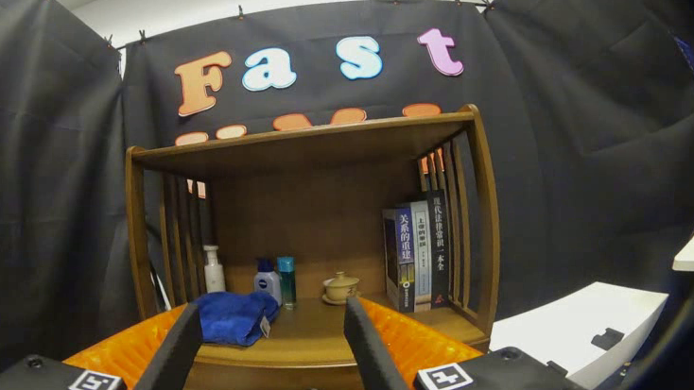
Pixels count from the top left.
Query: distance from the white bottle @ [214, 269] to the countertop @ [322, 334]?
Result: 0.32 metres
Query: distance from the white-and-blue bottle @ [267, 279] to the wooden cabinet @ [313, 226]?
Result: 0.20 metres
Query: distance from the small lidded cup @ [340, 288] to the crumpled blue cloth @ [235, 317]?
Result: 0.28 metres
Query: distance from the point at [309, 318] to the point at [384, 82]?
Result: 1.16 metres
